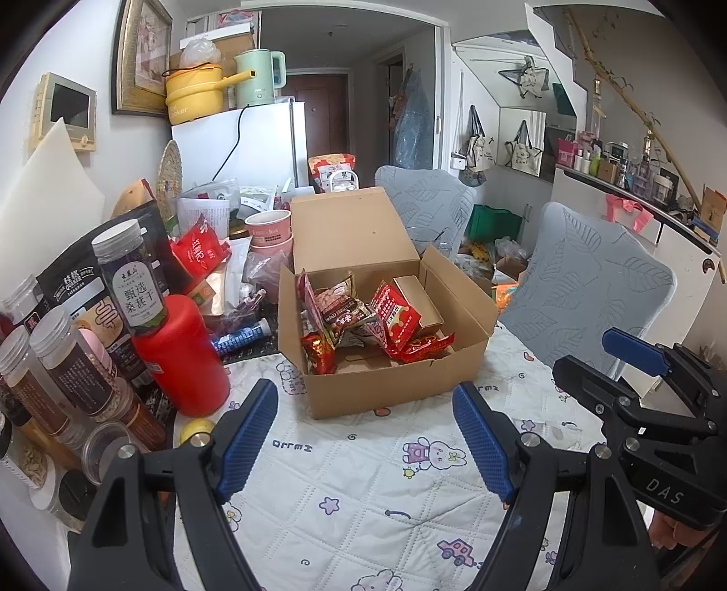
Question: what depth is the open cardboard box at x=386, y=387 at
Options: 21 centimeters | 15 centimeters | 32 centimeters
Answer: 32 centimeters

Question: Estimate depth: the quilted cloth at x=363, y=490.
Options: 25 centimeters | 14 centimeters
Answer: 25 centimeters

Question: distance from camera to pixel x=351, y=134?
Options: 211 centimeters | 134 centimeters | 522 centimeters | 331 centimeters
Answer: 331 centimeters

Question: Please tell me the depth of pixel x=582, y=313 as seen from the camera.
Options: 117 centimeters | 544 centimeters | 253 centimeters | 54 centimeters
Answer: 54 centimeters

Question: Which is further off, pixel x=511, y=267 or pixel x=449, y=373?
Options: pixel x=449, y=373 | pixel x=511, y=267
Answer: pixel x=511, y=267

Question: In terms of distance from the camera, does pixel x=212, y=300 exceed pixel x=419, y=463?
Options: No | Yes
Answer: Yes

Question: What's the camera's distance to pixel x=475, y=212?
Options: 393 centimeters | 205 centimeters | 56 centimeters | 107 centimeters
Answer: 205 centimeters

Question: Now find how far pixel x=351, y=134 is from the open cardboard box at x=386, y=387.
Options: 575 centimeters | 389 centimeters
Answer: 389 centimeters

